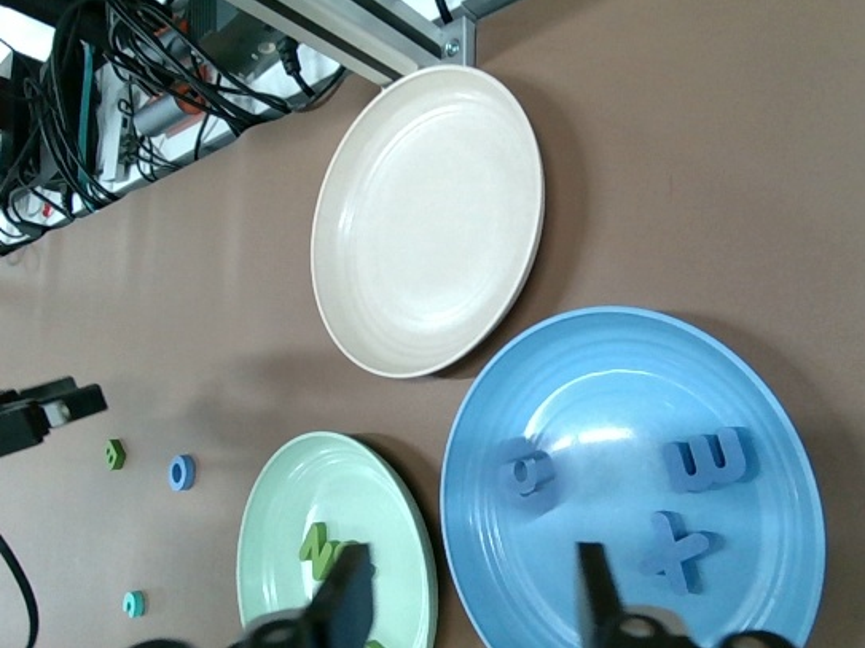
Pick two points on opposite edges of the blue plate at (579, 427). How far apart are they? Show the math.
True size ≈ 14.8 cm
Edges: (575, 313), (655, 606)
Apparent size = sqrt((655 - 575)^2 + (606 - 313)^2) = 304 px
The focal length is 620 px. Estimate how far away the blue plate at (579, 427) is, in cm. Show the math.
Depth = focal length * true size / apparent size = 620 * 14.8 / 304 = 30.2 cm
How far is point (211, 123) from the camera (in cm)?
60.4
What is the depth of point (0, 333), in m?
0.97
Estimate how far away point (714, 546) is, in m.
0.28
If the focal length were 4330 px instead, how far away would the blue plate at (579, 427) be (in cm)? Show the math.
Depth = focal length * true size / apparent size = 4330 * 14.8 / 304 = 210.8 cm
